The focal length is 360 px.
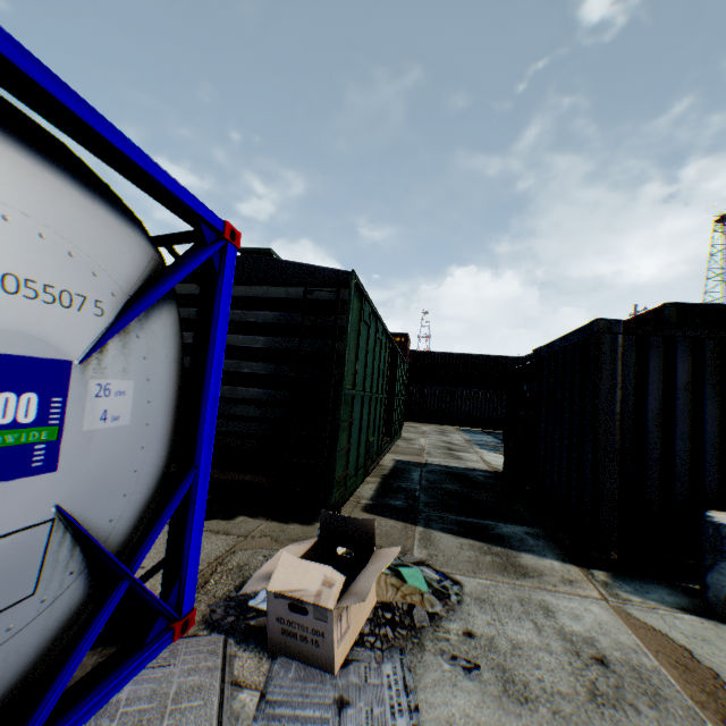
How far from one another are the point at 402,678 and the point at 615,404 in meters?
3.81

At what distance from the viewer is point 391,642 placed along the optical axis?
106 inches

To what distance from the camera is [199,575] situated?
3379 millimetres

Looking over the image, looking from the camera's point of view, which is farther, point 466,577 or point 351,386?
point 351,386

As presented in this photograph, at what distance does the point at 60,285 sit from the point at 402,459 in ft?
32.8

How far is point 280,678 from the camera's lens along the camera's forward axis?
226 cm

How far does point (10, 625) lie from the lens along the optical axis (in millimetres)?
1552

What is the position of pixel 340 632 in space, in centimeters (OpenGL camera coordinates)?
(-14, -176, -237)

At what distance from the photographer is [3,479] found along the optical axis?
142cm

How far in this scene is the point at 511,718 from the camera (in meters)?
2.12

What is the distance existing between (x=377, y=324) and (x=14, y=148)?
6238 millimetres

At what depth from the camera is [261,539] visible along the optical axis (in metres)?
4.30

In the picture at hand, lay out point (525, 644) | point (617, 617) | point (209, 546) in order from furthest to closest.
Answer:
point (209, 546)
point (617, 617)
point (525, 644)

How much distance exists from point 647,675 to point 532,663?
804mm

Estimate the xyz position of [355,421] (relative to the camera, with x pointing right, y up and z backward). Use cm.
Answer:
(-12, -99, -615)

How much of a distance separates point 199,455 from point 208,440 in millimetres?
121

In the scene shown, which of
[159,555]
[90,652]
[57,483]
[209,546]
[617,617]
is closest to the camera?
[57,483]

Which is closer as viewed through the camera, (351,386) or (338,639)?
(338,639)

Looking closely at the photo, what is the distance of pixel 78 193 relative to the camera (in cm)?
181

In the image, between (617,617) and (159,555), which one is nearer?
(617,617)

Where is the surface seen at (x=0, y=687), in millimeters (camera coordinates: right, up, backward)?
(-1604, -1438, -1606)

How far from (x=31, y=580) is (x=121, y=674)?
975 mm

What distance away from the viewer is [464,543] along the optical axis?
4703mm
